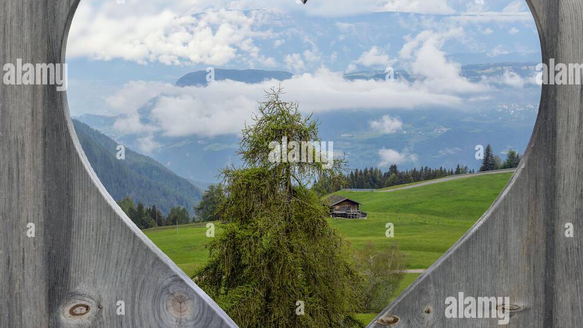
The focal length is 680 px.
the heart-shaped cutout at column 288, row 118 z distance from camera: 63.3 cm
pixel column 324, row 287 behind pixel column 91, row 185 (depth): 27.7 cm
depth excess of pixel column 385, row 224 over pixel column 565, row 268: 17.9 cm
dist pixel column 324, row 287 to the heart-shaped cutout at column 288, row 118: 18.8 cm
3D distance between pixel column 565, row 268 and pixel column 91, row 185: 30.6 cm
